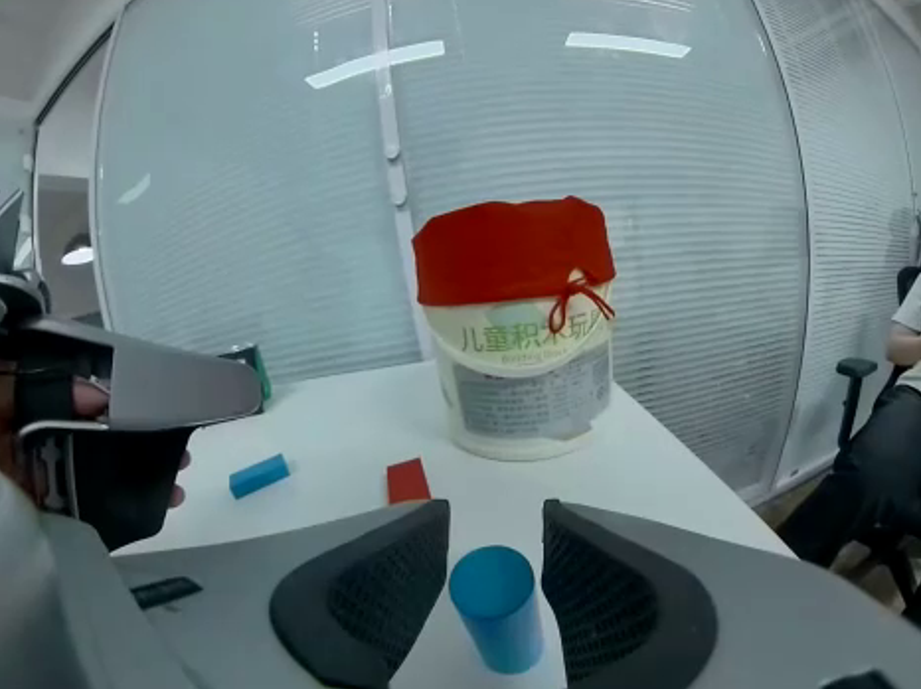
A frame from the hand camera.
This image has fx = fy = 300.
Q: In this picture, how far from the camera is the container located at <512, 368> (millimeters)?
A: 207 mm
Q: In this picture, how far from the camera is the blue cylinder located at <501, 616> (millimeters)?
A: 68 mm
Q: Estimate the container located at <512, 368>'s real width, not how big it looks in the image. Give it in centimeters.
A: 14.0 cm
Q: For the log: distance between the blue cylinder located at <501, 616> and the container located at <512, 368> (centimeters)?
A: 15.3 cm
